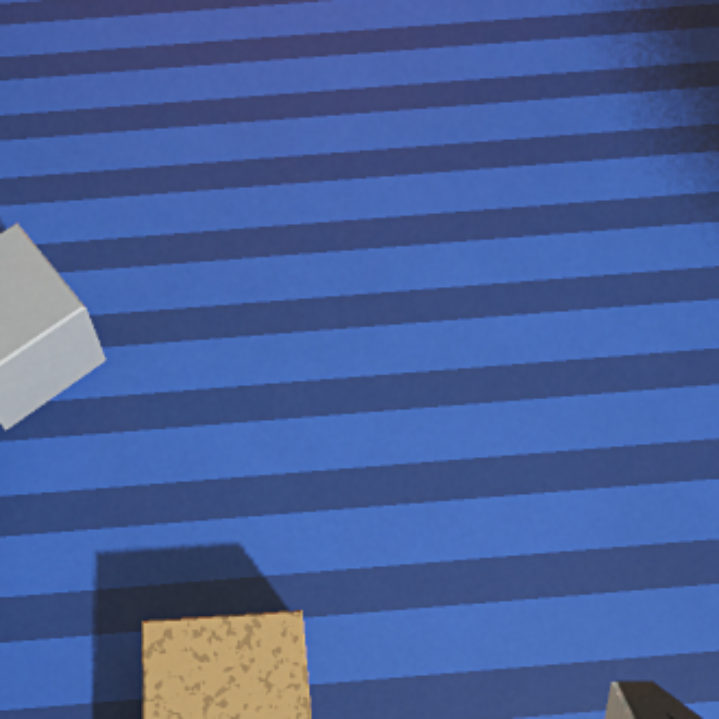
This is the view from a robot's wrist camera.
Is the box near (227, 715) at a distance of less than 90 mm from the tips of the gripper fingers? no
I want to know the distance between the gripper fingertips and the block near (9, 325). approx. 252 mm
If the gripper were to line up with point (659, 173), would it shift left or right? right
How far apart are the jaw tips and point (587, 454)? approx. 296 mm
